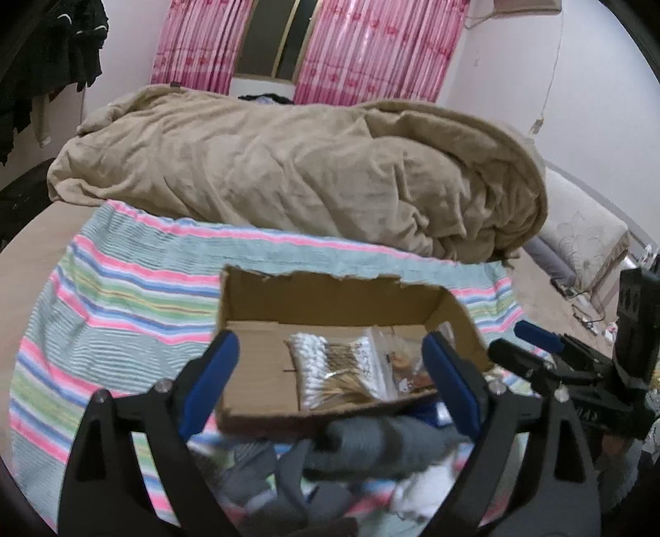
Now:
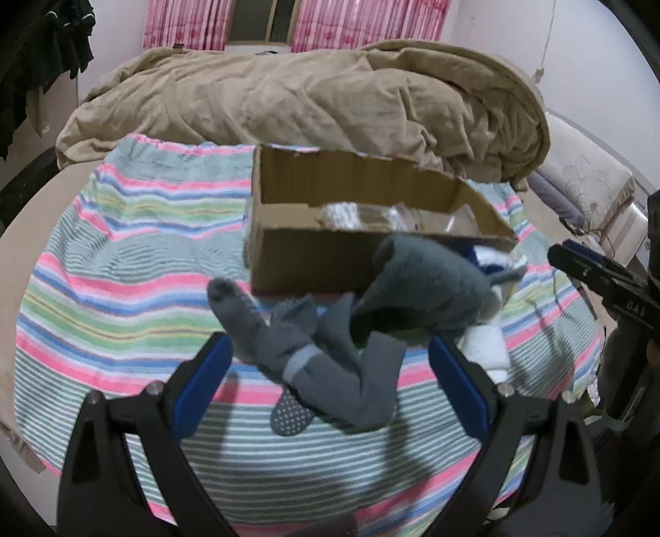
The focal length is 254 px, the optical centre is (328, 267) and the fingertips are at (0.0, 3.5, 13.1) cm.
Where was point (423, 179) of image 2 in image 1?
[404, 295]
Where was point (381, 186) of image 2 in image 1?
[357, 302]
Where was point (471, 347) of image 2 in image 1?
[415, 490]
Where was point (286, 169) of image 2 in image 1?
[255, 291]
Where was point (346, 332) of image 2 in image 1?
[297, 484]
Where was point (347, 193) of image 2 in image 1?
[319, 310]
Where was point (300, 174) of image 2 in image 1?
[270, 294]
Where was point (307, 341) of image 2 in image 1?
[262, 488]
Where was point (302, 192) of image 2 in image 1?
[272, 309]
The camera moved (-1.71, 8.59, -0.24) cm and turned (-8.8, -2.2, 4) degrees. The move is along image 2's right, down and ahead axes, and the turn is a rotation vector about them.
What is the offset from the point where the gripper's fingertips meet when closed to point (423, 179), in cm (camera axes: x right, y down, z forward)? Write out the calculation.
Match in image 1: (404, 295)
Lens distortion: too large to triangulate
Depth ≈ 27.4 cm
Right of the camera ≈ 11.2 cm
Down from the camera ≈ -10.5 cm
From the fingertips = (right, down, depth) - fingertips = (11.2, -10.5, 27.4) - (0.0, 3.5, 13.1) = (11.2, -14.0, 14.3) cm
Between the fingers? no
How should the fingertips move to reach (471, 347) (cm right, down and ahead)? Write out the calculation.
Match in image 1: (415, 490)
Lens distortion: too large to triangulate
Depth ≈ 15.5 cm
Right of the camera ≈ 10.3 cm
Down from the camera ≈ 5.7 cm
From the fingertips = (right, down, depth) - fingertips = (10.3, 5.7, 15.5) - (0.0, 3.5, 13.1) = (10.3, 2.2, 2.4) cm
Between the fingers? no
